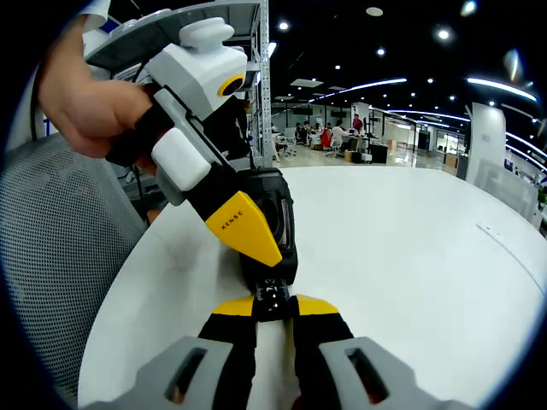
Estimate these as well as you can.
**Pixel (201,248) — depth (inches)? Answer in a sentence.**
Along the camera's viewing axis, pixel (201,248) is 7.5 inches out.

**is the camera less than 13 inches away from pixel (255,284)
Reply YES or NO.**
YES

**Depth estimate for pixel (413,225), please. Use inches. Answer in a sentence.**
In this image, the depth of pixel (413,225) is roughly 8.3 inches.

**Please report the distance between the lens and pixel (165,110). Use inches. Answer in a sentence.**
The scene depth at pixel (165,110) is 3.1 inches.

